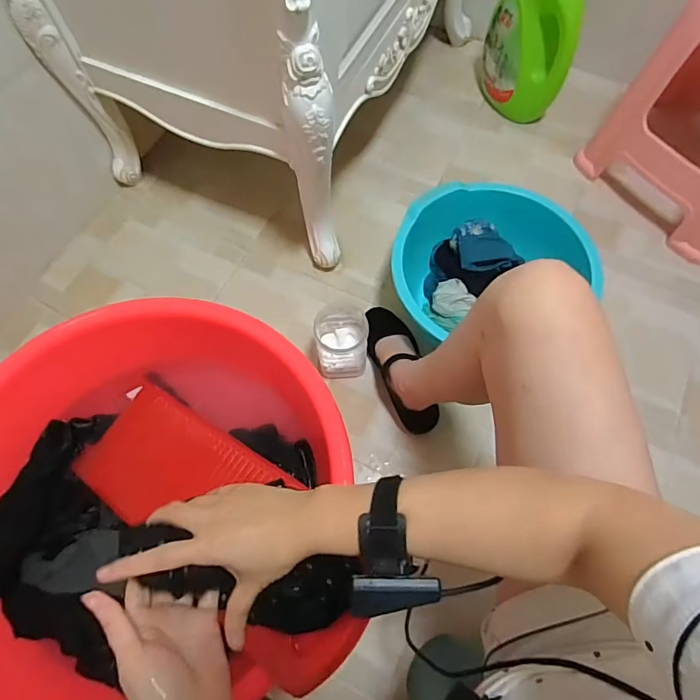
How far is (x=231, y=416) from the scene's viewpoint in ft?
3.577

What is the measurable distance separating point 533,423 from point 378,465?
1.535ft

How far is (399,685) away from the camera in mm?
727

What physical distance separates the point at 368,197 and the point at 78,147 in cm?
63.4

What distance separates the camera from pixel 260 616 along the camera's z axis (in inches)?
21.83

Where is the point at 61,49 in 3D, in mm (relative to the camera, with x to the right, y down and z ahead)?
(-505, -527, 821)

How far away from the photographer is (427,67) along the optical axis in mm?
1276

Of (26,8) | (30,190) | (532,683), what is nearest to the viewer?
(532,683)

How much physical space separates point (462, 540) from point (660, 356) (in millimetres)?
786

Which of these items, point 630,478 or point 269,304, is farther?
point 269,304

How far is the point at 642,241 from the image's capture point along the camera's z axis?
3.479ft

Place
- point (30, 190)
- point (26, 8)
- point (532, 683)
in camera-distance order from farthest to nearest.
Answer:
point (30, 190) > point (26, 8) > point (532, 683)

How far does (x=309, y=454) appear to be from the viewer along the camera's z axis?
2.595ft

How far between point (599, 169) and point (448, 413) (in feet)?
2.330

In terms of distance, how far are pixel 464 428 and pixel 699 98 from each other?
109.6cm

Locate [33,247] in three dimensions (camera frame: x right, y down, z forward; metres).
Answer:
(-0.718, -0.234, 1.070)

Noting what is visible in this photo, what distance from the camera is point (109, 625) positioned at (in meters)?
0.354

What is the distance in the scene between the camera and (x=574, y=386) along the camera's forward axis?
15.79 inches

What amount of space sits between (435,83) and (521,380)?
1.076m

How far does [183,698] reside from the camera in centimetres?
34.9

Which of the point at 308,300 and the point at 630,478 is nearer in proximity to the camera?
the point at 630,478

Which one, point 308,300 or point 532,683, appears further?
point 308,300

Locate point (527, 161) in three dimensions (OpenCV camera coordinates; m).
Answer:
(0.434, -0.462, 1.167)
